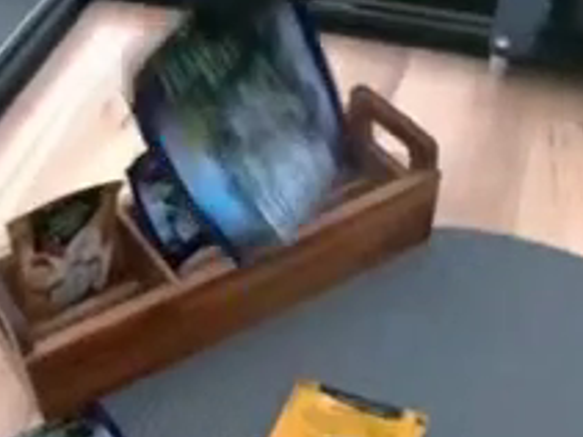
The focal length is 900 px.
- I'd like the distance from the camera to the spot at (98, 289). [centimetres] A rough figure will do. Answer in JSON.
- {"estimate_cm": 47}
- The spot at (192, 261) — depth in centimetres? A rough figure will do. Answer in JSON.
- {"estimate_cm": 49}
- Tell me: the spot at (338, 142) or the spot at (349, 394), which is nearer the camera? Answer in JSON.
- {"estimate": "spot at (338, 142)"}
- Tell me the distance from the camera to the spot at (120, 186). [centimetres] A rough figure will do. Answer in JSON.
- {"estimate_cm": 45}
- Estimate the distance that separates the spot at (120, 186) and the spot at (338, 142). [centimetres] A rough figure will do. Answer in JSON.
- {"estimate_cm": 21}
- Does the spot at (84, 170) sit beyond the 30 cm mark from the camera? Answer in JSON.
- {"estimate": true}
- How far off is the spot at (192, 261) from the spot at (98, 289) in centimetres? A rough figure will do. Answer in JSON.
- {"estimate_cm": 5}
